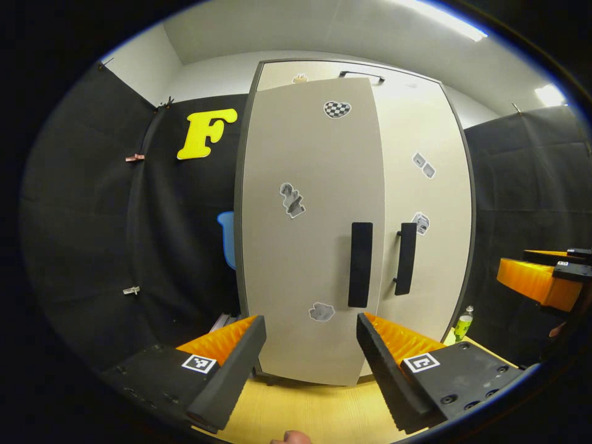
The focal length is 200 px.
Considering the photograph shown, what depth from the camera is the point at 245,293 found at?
1.230ft

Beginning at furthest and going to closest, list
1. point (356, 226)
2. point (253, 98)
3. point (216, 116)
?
point (216, 116), point (253, 98), point (356, 226)

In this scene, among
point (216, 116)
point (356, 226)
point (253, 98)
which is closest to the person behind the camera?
point (356, 226)

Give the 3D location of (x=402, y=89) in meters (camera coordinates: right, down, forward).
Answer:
(0.256, -0.382, 0.331)

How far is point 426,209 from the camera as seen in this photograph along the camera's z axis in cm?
33.5

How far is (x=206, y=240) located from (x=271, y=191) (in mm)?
634

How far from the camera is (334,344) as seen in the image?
0.359 meters

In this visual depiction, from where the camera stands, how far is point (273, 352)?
375 mm

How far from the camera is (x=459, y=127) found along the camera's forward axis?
29.9 cm

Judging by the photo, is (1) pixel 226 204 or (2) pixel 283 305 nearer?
(2) pixel 283 305

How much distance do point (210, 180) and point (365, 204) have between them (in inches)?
29.75

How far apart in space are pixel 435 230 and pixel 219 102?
1.168m

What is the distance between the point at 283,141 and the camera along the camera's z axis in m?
0.356

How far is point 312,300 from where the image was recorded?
36.0 cm

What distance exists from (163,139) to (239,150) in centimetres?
79.7

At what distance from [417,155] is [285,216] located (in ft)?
1.016

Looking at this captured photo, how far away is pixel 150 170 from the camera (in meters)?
0.765

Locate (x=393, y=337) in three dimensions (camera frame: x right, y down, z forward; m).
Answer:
(0.059, 0.082, 0.092)

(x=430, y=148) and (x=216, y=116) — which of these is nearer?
(x=430, y=148)

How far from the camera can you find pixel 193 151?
821mm

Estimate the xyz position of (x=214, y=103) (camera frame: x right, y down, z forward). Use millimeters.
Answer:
(-464, -734, 832)

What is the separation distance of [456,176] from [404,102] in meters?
0.235

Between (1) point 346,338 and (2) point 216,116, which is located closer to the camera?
(1) point 346,338
